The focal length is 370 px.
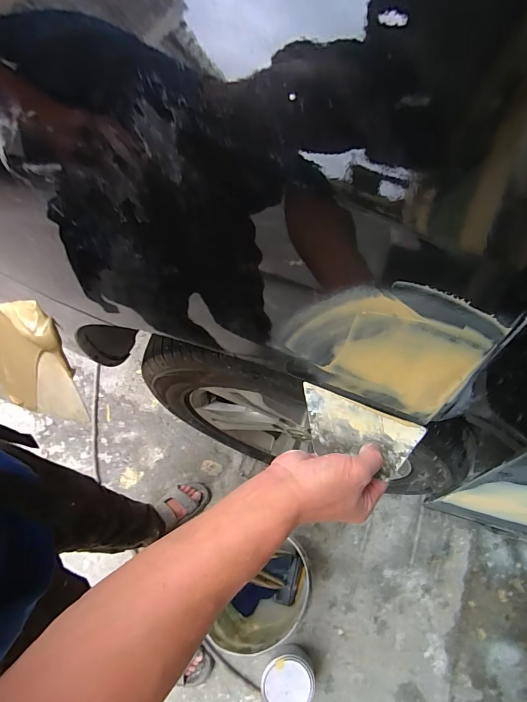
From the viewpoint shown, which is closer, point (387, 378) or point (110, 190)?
point (110, 190)

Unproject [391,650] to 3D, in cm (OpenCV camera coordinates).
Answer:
(35.0, 81.8, 85.9)

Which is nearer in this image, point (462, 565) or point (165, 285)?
point (165, 285)

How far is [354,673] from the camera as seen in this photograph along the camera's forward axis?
85.2 centimetres

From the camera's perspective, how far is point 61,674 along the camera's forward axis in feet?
0.720

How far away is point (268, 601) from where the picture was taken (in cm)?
95.7

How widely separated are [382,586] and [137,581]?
3.145 feet

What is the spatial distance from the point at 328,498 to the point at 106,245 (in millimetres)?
275

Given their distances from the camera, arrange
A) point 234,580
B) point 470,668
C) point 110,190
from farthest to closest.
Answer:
point 470,668 → point 110,190 → point 234,580

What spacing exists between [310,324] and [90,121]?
18.8 cm

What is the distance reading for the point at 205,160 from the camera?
9.75 inches

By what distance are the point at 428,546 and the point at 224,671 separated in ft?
2.181

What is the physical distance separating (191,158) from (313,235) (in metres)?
0.171

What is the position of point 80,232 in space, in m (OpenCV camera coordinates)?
(-0.145, -0.090, 0.344)

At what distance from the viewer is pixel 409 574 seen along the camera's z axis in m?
0.941

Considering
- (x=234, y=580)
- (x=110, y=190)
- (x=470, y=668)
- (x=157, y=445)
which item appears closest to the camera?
(x=234, y=580)

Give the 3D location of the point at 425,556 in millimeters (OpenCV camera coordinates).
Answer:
(477, 606, 960)

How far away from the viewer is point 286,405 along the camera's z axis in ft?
2.351

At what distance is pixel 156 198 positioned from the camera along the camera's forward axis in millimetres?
281

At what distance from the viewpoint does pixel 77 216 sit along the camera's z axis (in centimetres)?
32.9

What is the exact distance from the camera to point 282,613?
91.8cm

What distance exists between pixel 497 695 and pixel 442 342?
3.741ft
